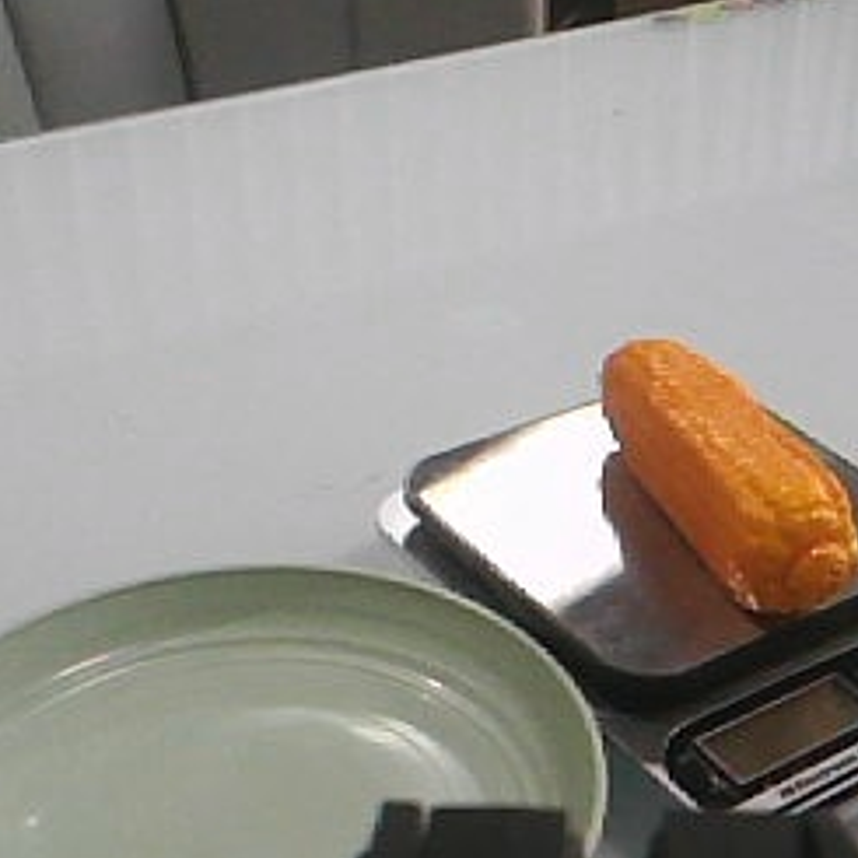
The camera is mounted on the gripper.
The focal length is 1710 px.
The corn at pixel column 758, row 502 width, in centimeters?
My estimate is 4.5cm.
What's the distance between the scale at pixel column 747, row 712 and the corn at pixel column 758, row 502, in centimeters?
Roughly 6.0cm in a straight line.
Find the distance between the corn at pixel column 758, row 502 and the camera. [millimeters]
Depth: 489mm.
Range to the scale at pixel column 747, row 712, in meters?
The camera is 0.490m from the scale at pixel column 747, row 712.
